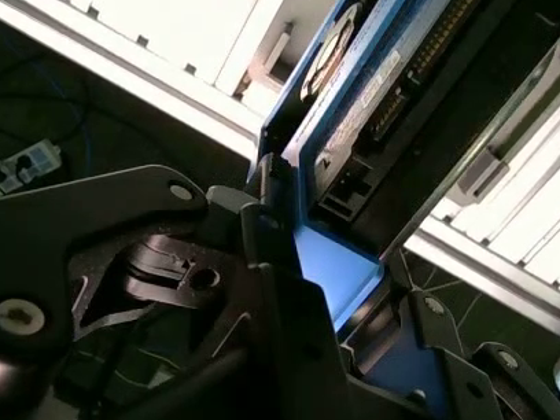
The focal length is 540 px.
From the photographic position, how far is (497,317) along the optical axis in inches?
60.58

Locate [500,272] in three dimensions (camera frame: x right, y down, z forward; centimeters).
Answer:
(19.3, 5.5, 47.6)

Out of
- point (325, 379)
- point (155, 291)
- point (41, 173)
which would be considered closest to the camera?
point (325, 379)

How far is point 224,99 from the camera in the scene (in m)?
0.424

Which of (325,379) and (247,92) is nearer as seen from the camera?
(325,379)

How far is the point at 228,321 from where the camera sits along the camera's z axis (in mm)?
99

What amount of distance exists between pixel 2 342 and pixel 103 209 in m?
0.035

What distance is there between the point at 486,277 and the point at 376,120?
0.394 m

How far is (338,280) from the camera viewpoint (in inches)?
5.26

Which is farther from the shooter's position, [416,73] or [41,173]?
[41,173]

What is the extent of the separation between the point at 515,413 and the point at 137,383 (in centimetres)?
170.4

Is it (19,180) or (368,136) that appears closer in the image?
(368,136)

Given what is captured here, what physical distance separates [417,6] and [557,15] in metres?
0.029

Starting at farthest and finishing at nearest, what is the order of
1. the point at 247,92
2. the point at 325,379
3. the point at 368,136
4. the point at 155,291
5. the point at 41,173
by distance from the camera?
the point at 41,173, the point at 247,92, the point at 368,136, the point at 155,291, the point at 325,379

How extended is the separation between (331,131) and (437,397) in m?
0.078

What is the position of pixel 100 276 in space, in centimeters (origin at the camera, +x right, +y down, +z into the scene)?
(-3.2, 1.2, 9.6)

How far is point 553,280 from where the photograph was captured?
475mm

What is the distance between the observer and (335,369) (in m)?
0.082

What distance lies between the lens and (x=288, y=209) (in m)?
0.138

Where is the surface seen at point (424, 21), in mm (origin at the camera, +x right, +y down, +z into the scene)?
(31, -41, 122)

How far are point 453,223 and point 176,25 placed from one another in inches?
10.63

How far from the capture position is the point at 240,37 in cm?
40.3

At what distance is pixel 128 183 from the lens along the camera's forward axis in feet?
0.343
